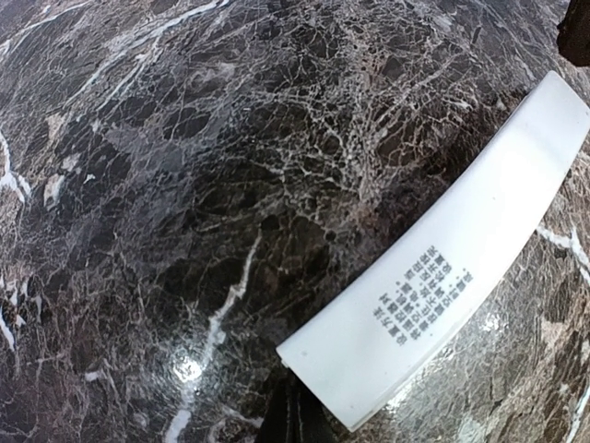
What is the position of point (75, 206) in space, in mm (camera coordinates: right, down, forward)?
(-89, -7, 113)

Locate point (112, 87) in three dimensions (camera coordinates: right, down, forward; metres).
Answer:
(-0.082, -0.063, 0.124)

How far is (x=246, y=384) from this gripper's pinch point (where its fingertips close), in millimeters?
17

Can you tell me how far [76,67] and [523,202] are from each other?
205 millimetres

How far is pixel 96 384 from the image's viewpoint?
9.8 cm

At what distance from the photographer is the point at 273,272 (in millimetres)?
104

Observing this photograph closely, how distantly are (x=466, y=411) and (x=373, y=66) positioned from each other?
14.1cm

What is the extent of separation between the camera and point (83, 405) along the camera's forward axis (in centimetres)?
9.7

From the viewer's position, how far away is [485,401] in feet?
0.295

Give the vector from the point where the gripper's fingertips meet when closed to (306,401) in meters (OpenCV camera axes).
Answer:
(0.003, -0.006, -0.017)

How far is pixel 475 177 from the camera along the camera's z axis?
0.258ft

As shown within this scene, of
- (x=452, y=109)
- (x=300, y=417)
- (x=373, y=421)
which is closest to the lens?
(x=300, y=417)

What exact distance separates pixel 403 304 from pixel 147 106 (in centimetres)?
12.2

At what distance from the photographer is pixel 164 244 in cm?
10.8

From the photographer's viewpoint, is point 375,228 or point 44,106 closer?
point 375,228

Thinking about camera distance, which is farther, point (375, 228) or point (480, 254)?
point (375, 228)

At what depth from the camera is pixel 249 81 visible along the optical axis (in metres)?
0.119

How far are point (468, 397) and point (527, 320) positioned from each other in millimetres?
38

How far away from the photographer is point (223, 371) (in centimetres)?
9.8

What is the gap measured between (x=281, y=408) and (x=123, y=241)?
8.2 centimetres

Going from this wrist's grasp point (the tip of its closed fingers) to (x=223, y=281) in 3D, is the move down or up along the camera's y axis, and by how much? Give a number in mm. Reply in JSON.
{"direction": "up", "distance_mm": 34}

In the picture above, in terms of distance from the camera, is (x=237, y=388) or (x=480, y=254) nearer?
(x=480, y=254)

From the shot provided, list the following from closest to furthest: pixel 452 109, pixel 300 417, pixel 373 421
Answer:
pixel 300 417
pixel 373 421
pixel 452 109

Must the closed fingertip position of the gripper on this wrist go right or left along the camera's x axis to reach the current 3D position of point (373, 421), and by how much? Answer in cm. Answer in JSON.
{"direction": "right", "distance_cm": 2.8}

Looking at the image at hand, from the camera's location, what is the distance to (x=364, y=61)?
119 millimetres

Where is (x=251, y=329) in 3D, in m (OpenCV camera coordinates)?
(-0.012, 0.035, 0.101)

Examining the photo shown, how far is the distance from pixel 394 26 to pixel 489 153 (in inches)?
3.29
